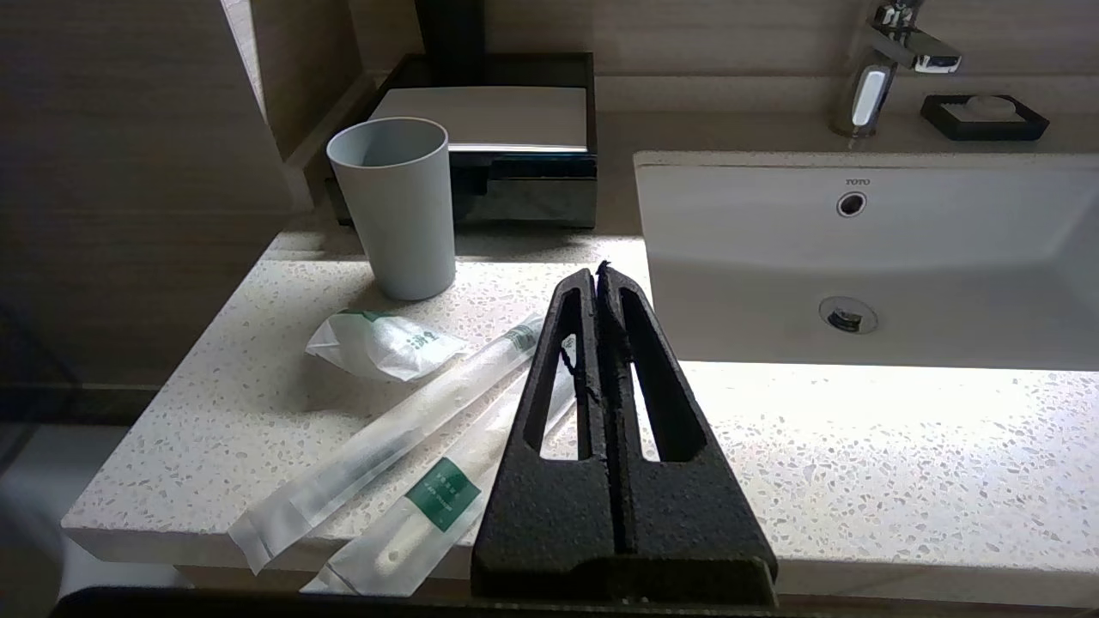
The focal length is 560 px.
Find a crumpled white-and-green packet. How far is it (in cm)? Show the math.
Pixel: (386, 342)
Edges: (383, 380), (394, 317)
Apparent size = sqrt((394 - 383)^2 + (380 - 317)^2) = 64 px
Real size ≈ 3.9 cm
Depth = focal length * real size / apparent size = 560 * 3.9 / 64 = 34.1 cm
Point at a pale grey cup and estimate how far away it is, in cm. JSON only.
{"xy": [397, 206], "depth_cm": 35.0}
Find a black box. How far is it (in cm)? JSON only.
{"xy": [506, 137], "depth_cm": 45.6}
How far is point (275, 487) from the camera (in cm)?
29.9
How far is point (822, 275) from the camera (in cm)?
60.0
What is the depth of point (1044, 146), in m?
0.577
